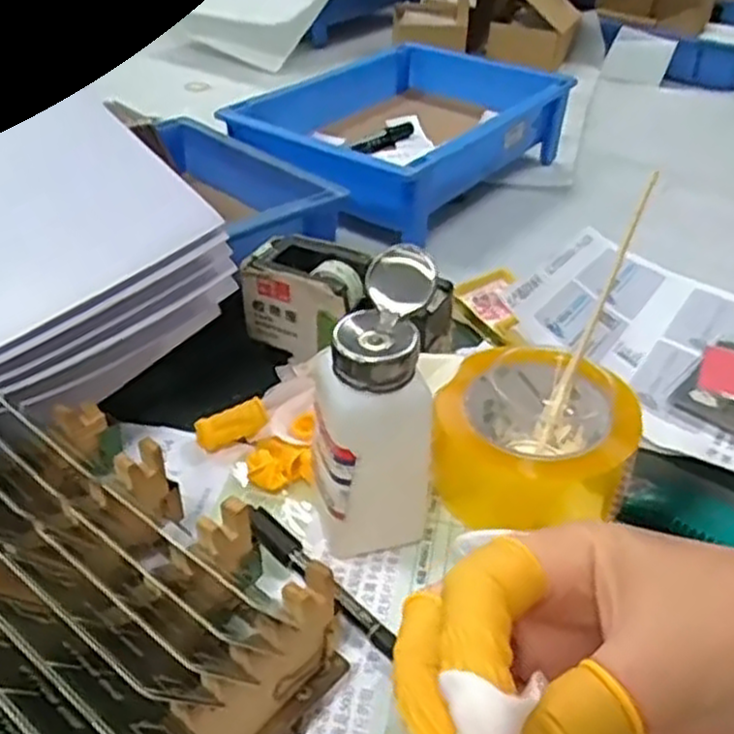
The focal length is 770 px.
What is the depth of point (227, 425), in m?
0.463
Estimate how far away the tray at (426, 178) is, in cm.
75.5
